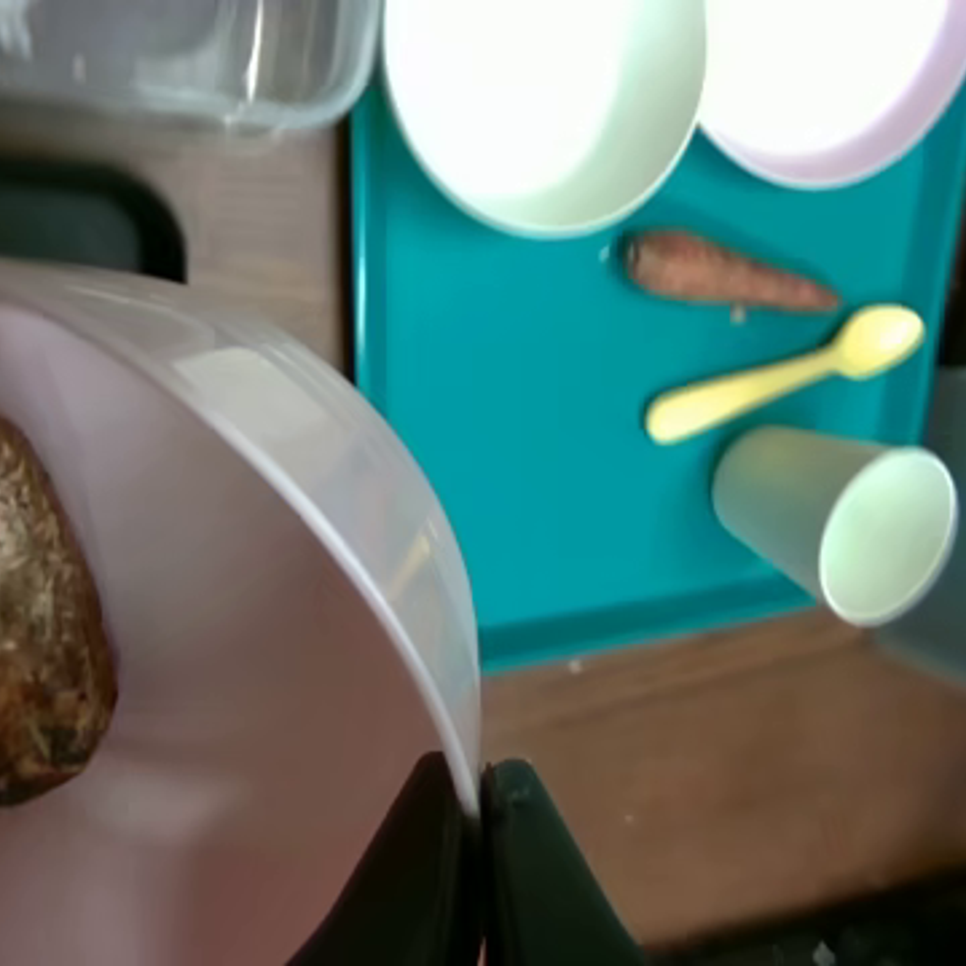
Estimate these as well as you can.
Is the breadth of the small white cup at pixel column 838, row 505 smaller than 15 cm? (yes/no)
Answer: yes
Depth estimate for the small white cup at pixel column 838, row 505, please. (in centimeters)
Answer: 34.4 cm, roughly.
